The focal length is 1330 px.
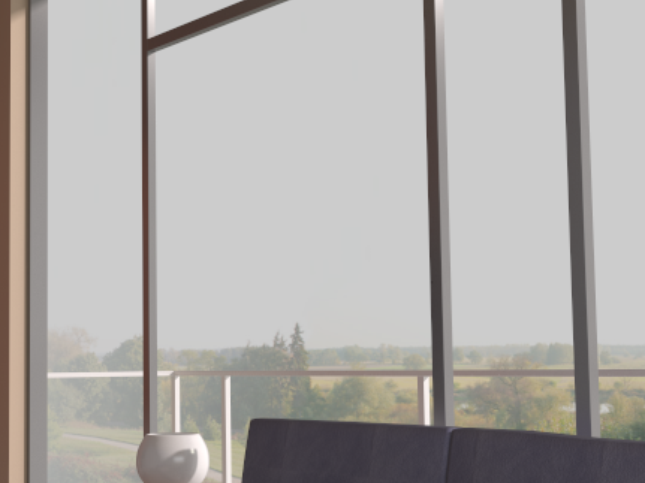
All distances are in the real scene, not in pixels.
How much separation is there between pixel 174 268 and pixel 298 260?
85.0 inches

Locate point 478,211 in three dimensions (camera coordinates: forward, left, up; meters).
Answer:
(22.89, -2.65, 0.51)

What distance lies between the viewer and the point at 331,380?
22688 mm

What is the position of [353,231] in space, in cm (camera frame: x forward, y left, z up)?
(2292, -53, 18)

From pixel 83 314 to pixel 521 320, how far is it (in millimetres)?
7526

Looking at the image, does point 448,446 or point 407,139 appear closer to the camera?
point 448,446

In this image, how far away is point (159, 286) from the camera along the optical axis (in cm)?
2291

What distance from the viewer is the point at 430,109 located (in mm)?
3916

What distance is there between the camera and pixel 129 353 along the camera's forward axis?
22.8 metres

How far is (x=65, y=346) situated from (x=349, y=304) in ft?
16.4

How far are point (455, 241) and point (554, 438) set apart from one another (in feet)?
65.6

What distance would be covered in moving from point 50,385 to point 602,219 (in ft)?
32.4

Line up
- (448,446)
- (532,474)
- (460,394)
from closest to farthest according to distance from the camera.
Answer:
(532,474) → (448,446) → (460,394)

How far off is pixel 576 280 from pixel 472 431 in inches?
23.0

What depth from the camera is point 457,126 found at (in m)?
23.0

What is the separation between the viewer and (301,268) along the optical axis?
22.9m

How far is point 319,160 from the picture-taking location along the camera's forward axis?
23035mm

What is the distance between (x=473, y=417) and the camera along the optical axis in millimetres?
22586

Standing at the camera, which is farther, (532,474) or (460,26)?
(460,26)

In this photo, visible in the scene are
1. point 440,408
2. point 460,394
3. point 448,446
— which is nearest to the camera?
point 448,446

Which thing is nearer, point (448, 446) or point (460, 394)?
point (448, 446)

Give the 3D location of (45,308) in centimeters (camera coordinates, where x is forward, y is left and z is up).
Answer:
(599, 126, -31)

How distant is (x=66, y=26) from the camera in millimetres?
23379
